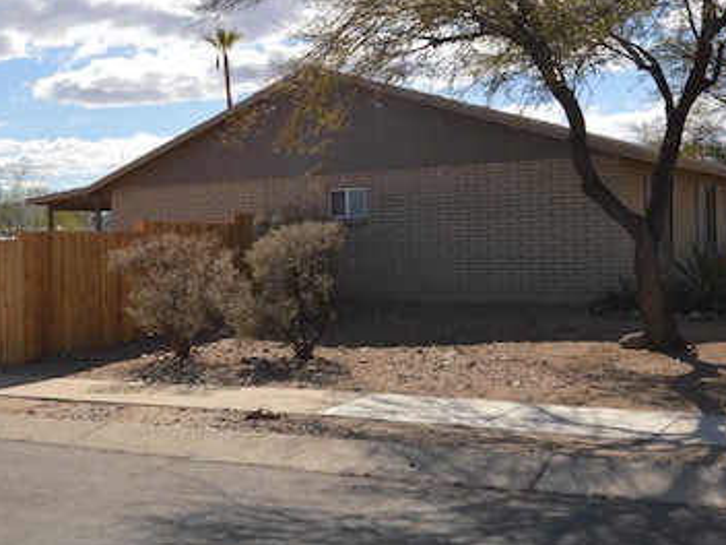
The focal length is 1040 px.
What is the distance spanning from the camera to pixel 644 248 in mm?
13903

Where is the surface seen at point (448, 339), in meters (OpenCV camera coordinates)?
(1.32, 1.03, 16.27)

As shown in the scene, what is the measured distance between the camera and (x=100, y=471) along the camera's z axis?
880cm

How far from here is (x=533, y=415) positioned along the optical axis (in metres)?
10.5

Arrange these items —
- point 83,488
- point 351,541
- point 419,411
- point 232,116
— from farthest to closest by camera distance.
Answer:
point 232,116
point 419,411
point 83,488
point 351,541

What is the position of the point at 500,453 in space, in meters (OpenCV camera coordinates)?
(1.16, 1.53, 9.03)

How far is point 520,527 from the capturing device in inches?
269

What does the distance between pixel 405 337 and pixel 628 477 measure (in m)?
8.81

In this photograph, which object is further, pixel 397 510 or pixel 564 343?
pixel 564 343

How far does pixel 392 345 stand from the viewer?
16.1 meters

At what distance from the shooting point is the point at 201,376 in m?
13.7

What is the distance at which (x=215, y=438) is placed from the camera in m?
10.0

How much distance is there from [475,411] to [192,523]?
447 cm

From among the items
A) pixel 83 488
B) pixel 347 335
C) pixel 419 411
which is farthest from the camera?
pixel 347 335

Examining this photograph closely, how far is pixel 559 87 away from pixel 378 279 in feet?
26.8

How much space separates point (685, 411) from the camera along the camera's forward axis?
10.4 m

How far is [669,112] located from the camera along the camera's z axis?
1409 centimetres

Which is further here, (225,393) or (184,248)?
(184,248)

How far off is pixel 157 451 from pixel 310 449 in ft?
4.72

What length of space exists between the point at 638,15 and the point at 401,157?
7.76 metres

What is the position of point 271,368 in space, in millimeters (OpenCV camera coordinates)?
(-1237, 1284, 14057)

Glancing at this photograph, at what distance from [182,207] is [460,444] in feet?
50.8
